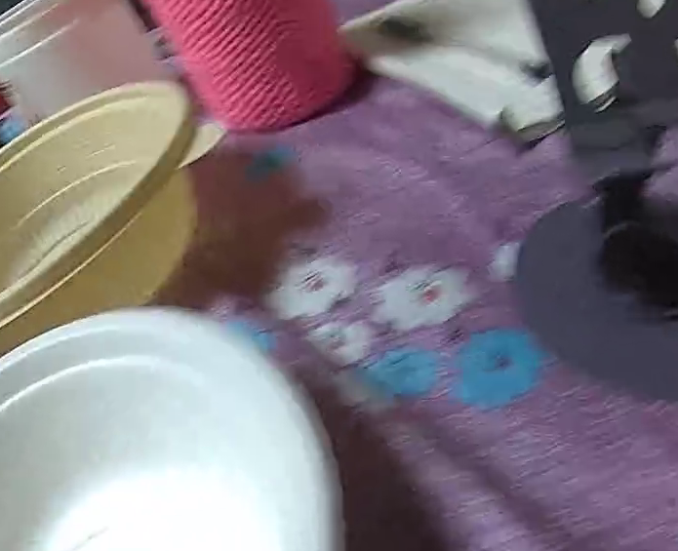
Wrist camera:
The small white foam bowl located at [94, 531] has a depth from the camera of 0.141 metres.
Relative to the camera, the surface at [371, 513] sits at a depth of 0.131 metres.
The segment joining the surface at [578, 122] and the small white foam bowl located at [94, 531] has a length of 0.157 metres.
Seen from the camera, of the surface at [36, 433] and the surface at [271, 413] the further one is the surface at [36, 433].
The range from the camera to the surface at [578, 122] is 0.120 metres.
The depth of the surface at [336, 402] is 0.156 metres.
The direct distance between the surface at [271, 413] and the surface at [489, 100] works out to 0.165 metres.
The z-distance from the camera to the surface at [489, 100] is 0.221 metres.
